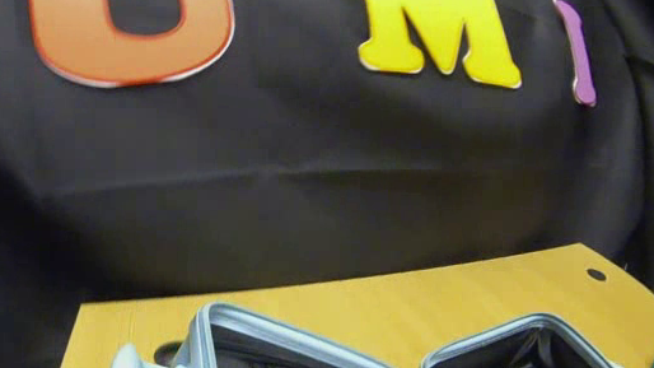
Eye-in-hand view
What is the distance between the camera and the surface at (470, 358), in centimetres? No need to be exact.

36 cm

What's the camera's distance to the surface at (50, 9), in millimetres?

413 mm

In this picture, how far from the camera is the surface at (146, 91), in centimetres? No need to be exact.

48 cm

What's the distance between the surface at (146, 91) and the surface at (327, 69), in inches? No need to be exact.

10 in

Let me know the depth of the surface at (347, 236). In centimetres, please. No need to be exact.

63 cm

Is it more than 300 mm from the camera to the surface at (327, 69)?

yes

